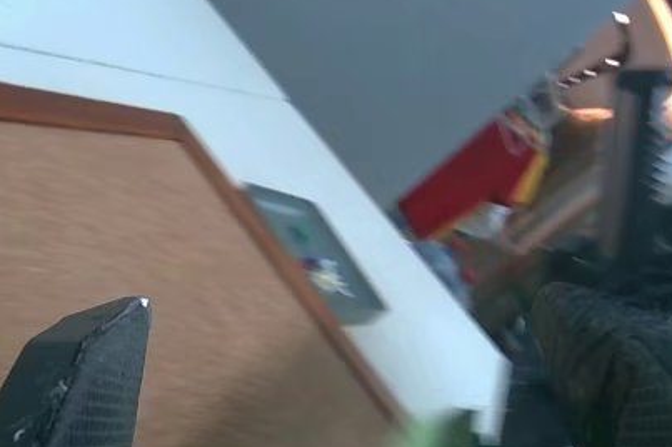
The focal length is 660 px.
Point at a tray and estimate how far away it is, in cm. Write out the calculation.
Location: (319, 252)
Edge pixels: (271, 189), (371, 320)
Size in pixels = √((371 - 271)² + (320 - 189)²) = 165 px
Real size ≈ 10.1 cm
Distance = focal length · real size / size in pixels = 660 · 10.1 / 165 = 40.4 cm
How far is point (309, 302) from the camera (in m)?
0.318
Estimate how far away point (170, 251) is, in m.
0.259
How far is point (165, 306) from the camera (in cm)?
23.1
